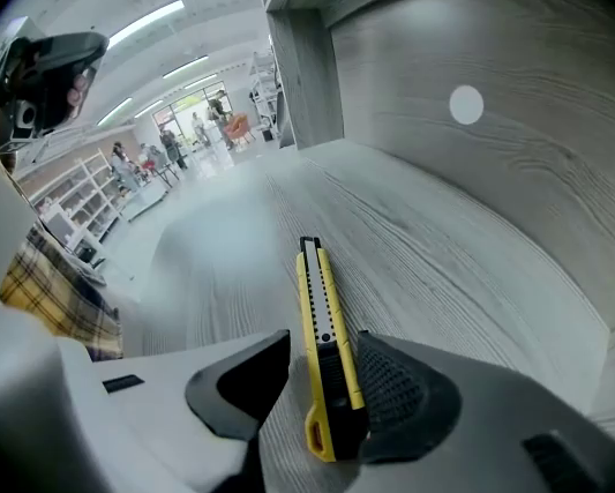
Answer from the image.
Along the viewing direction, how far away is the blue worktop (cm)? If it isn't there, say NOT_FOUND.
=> NOT_FOUND
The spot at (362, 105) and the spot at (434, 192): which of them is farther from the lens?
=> the spot at (362, 105)
